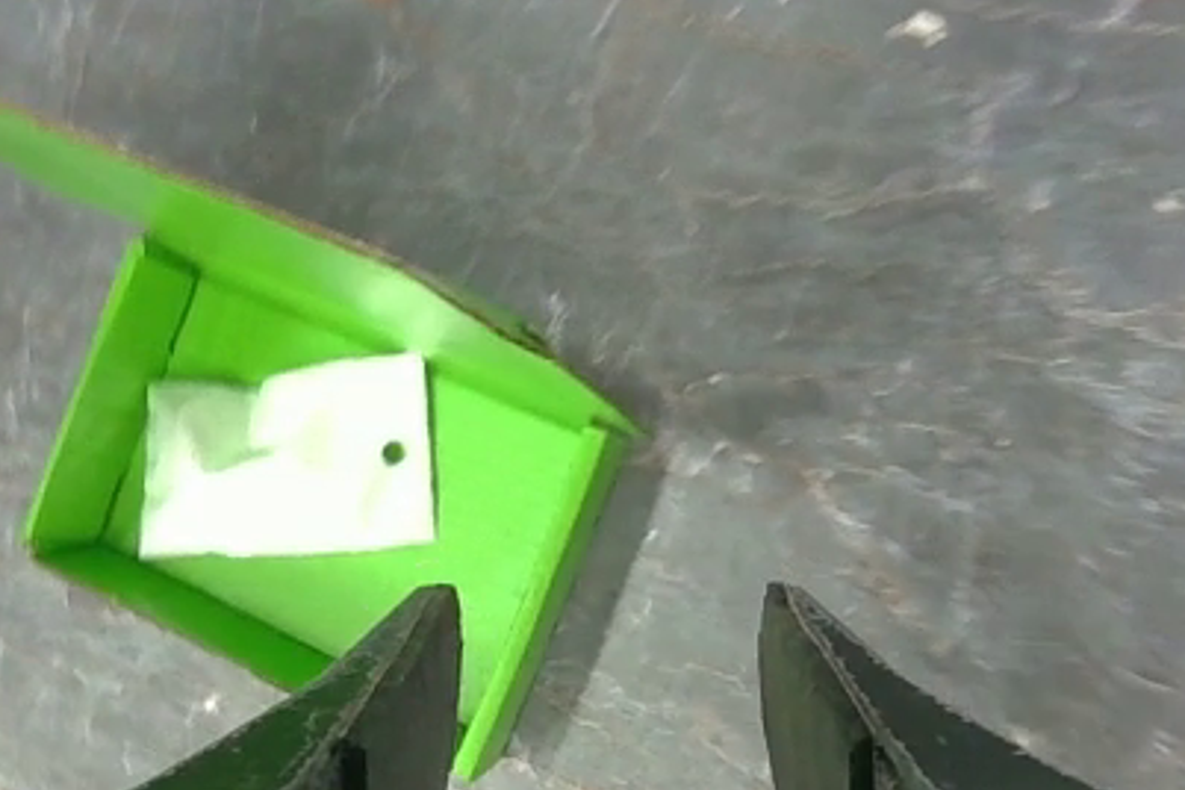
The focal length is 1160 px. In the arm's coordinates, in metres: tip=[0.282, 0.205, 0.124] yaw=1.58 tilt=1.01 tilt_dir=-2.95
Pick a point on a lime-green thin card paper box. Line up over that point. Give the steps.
Lime-green thin card paper box: pixel (237, 293)
Spot straight below the gripper: (743, 600)
Offset right in the image ≈ -0.126 m
Offset up in the image ≈ 0.077 m
Image right, in the arm's axes = (cos(yaw), sin(yaw)) = (cos(1.58), sin(1.58)) = (-0.009, 1.000)
Image up, in the arm's axes = (-sin(yaw), cos(yaw)) = (-1.000, -0.009)
Move = offset right × image right + offset up × image up = -0.126 × (-0.009, 1.000) + 0.077 × (-1.000, -0.009) = (-0.076, -0.127) m
New position = tip + move = (0.282, 0.205) + (-0.076, -0.127) = (0.206, 0.078) m
Distance to move = √((-0.076)² + (-0.127)²) = 0.148 m
Lined up already (within 0.02 m)? 0.148 ≥ 0.02, so no
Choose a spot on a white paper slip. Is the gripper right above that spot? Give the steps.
White paper slip: pixel (296, 467)
Spot straight below the gripper: (743, 600)
Offset right in the image ≈ -0.107 m
Offset up in the image ≈ 0.032 m
Image right, in the arm's axes = (cos(yaw), sin(yaw)) = (cos(1.58), sin(1.58)) = (-0.009, 1.000)
Image up, in the arm's axes = (-sin(yaw), cos(yaw)) = (-1.000, -0.009)
Move = offset right × image right + offset up × image up = -0.107 × (-0.009, 1.000) + 0.032 × (-1.000, -0.009) = (-0.031, -0.107) m
New position = tip + move = (0.282, 0.205) + (-0.031, -0.107) = (0.251, 0.098) m
Distance to move = √((-0.031)² + (-0.107)²) = 0.111 m
Lined up (within 0.02 m)? 0.111 ≥ 0.02, so no
